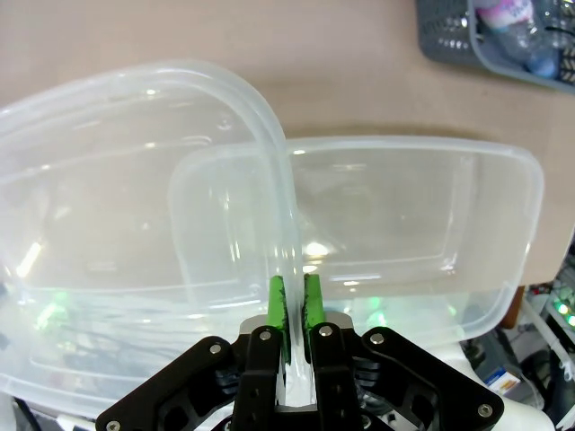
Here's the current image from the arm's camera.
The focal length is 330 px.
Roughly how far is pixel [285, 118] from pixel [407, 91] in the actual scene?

I get 4.9 inches.

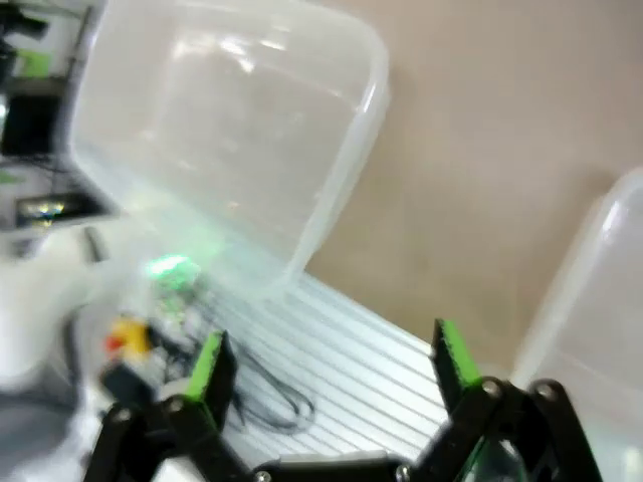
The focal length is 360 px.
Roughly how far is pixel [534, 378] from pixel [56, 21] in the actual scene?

I get 112.9 inches.

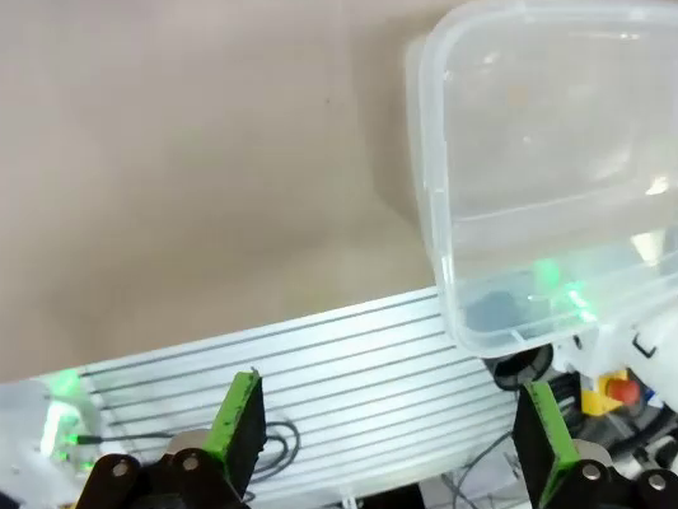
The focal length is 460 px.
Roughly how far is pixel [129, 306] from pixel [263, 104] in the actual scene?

I get 7.1 inches.

